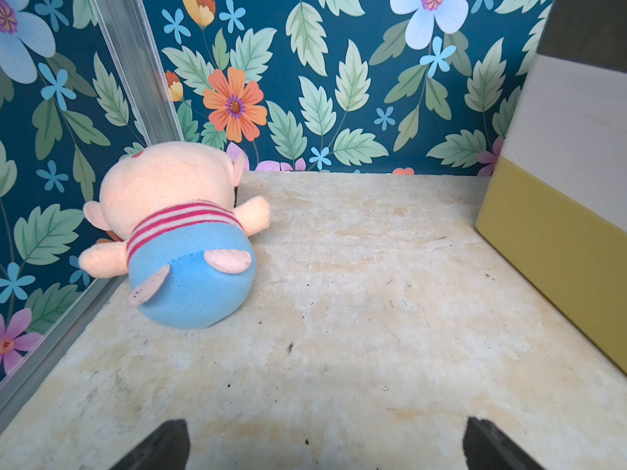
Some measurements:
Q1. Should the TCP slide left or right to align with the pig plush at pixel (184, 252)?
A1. Going by the photo, left.

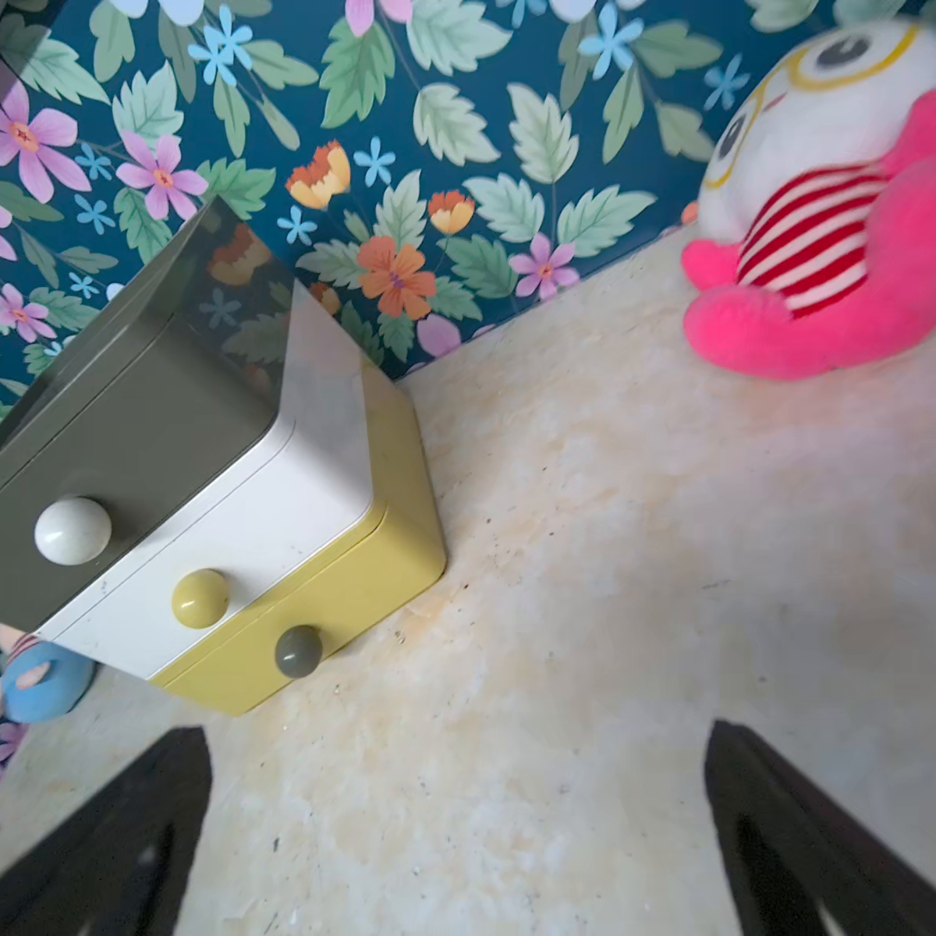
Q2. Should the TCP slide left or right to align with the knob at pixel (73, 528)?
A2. Going by the photo, left.

